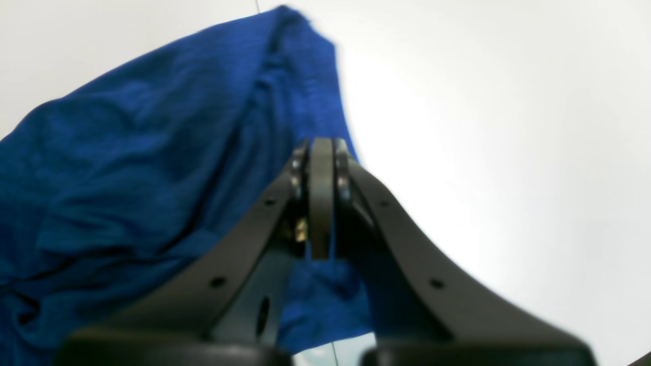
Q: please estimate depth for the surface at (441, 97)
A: 18.2 cm
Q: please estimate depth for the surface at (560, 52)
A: 17.8 cm
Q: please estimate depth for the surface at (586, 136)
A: 17.7 cm
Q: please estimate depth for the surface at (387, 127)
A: 18.4 cm
